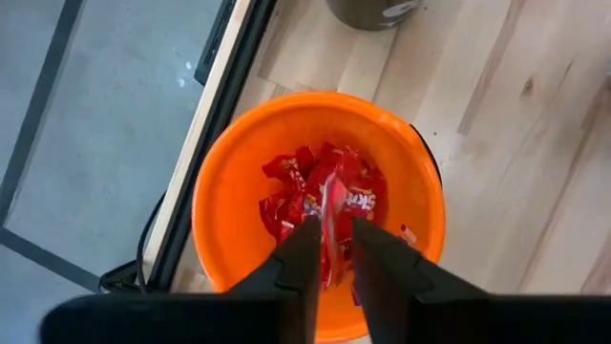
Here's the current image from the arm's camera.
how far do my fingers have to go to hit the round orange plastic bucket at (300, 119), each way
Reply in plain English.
0.016 m left, 0.017 m up and 0.126 m forward in the gripper frame.
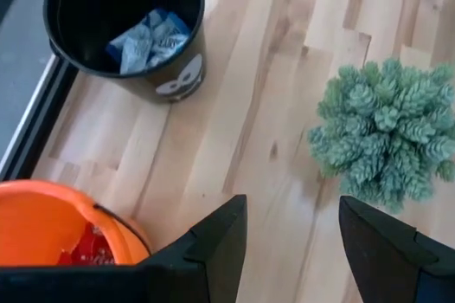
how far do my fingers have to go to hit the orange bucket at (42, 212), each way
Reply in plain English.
0.214 m left, 0.075 m down and 0.121 m forward in the gripper frame.
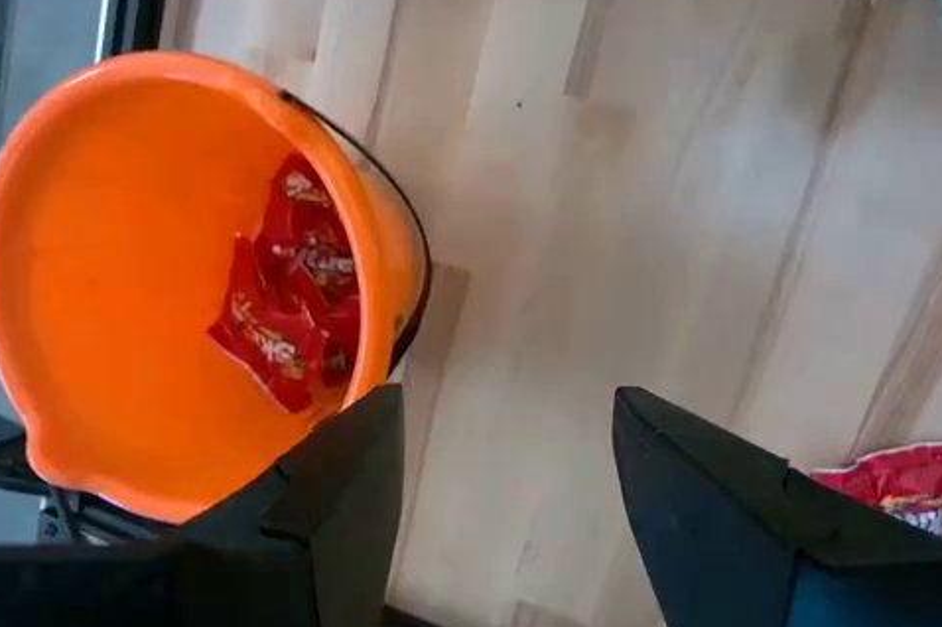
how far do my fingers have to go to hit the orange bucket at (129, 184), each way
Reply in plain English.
0.150 m left, 0.010 m up and 0.176 m forward in the gripper frame.
